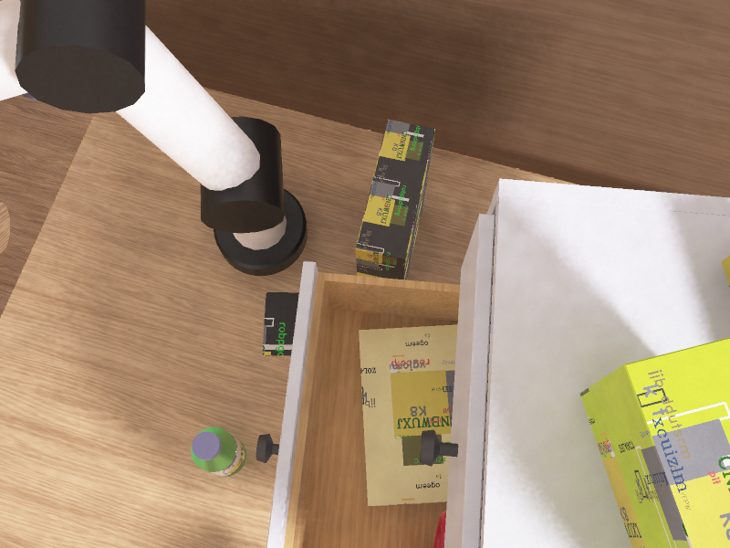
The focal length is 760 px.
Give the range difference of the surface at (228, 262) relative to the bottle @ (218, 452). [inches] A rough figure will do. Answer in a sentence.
The surface at (228, 262) is farther from the camera than the bottle @ (218, 452) by 7 inches.

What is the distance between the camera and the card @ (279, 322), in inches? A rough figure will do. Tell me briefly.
From the lens, the card @ (279, 322) is about 40 inches away.

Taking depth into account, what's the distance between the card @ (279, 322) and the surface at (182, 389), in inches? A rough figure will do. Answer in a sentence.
Going straight from the card @ (279, 322) to the surface at (182, 389) covers 6 inches.

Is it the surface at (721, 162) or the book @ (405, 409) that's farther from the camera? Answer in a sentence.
Of the surface at (721, 162) and the book @ (405, 409), the one farther from the camera is the surface at (721, 162).

